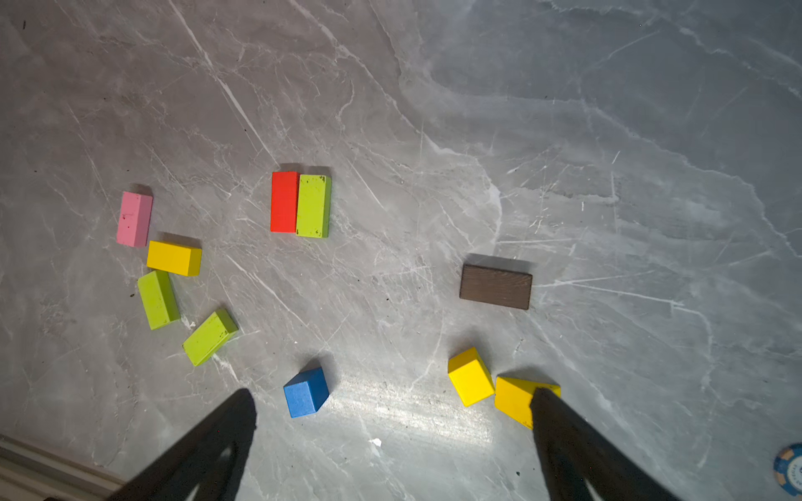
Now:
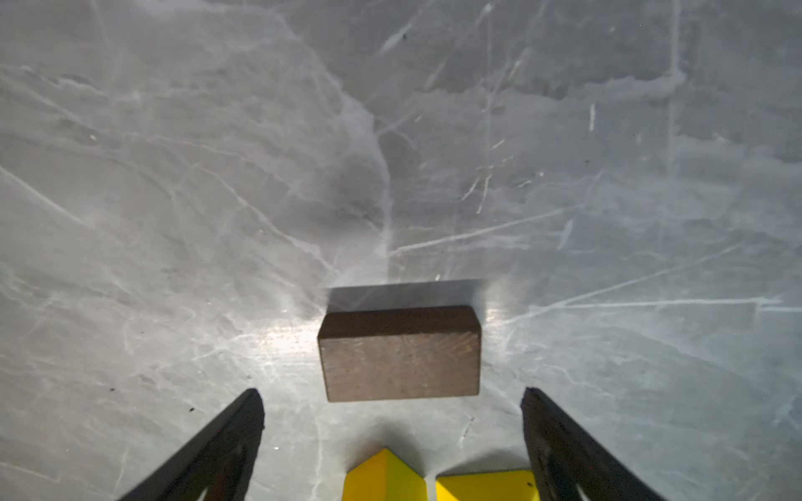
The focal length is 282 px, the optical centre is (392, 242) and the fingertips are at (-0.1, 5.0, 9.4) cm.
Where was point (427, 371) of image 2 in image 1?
[506, 291]
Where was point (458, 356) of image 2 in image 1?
[521, 286]
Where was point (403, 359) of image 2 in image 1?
[496, 282]
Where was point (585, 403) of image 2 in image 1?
[583, 344]
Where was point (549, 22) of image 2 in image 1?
[566, 173]
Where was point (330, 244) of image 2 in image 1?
[472, 234]
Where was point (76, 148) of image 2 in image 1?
[394, 184]
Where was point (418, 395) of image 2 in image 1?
[500, 303]
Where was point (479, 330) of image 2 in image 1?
[531, 282]
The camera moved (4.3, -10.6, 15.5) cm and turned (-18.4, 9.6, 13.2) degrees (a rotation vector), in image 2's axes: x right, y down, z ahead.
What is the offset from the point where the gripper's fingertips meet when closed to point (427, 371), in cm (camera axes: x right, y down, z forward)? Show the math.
In image 1: (506, 291)
Lens distortion: small
With the camera's turn undone = (506, 291) rotated by (18.4, -9.6, -13.2) degrees = (452, 179)
Parallax in y = 179 − 371 = -192 px
Pixels from centre = 179 − 242 = -63 px
Depth = (focal length × move down − pixels from centre × move ahead) ÷ parallax = (282 × (-10.6) − (-63) × 15.5) ÷ (-192) = (-2989.2 − (-976.5)) ÷ (-192) = -2012.7 ÷ (-192) = 10.5 cm
Right of the camera ≈ 1.3 cm
Down from the camera ≈ 4.5 cm
Offset = (right, down, depth) − fingertips = (1.3, 4.5, 10.5) − (-0.1, 5.0, 9.4) = (1.4, -0.5, 1.1) cm
Between the fingers? maybe
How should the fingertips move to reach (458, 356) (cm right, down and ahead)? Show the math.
In image 1: (521, 286)
Lens distortion: small
With the camera's turn undone = (521, 286) rotated by (18.4, -9.6, -13.2) degrees = (465, 171)
Parallax in y = 171 − 356 = -185 px
Pixels from centre = 171 − 242 = -71 px
Depth = (focal length × move down − pixels from centre × move ahead) ÷ parallax = (282 × (-10.6) − (-71) × 15.5) ÷ (-185) = (-2989.2 − (-1100.5)) ÷ (-185) = -1888.7 ÷ (-185) = 10.2 cm
Right of the camera ≈ 2.4 cm
Down from the camera ≈ 3.9 cm
Offset = (right, down, depth) − fingertips = (2.4, 3.9, 10.2) − (-0.1, 5.0, 9.4) = (2.5, -1.1, 0.8) cm
Between the fingers? maybe
